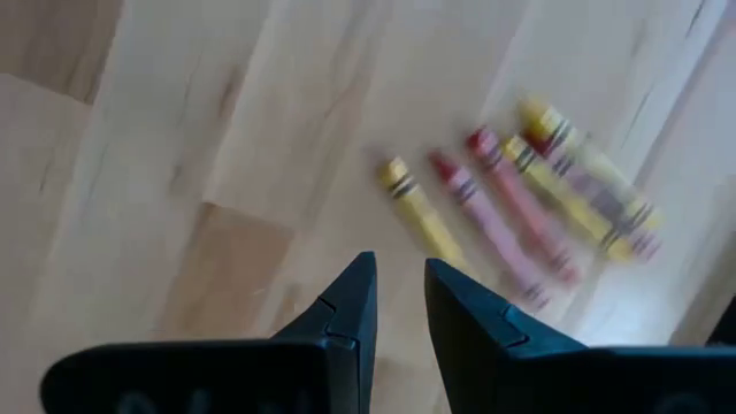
Query: Left or right: which way must the jaws travel to line up with the red crayon near column 545, row 235?
(A) left
(B) right
Result: (B)
Query: The distance from the gripper fingertips to the yellow crayon near column 418, row 212 is what?
(A) 2.1 inches
(B) 4.0 inches
Result: (A)
Query: What's the distance from my viewpoint to the red crayon near column 545, row 235?
(A) 3.2 inches
(B) 0.8 inches
(C) 6.6 inches
(D) 1.6 inches
Result: (C)
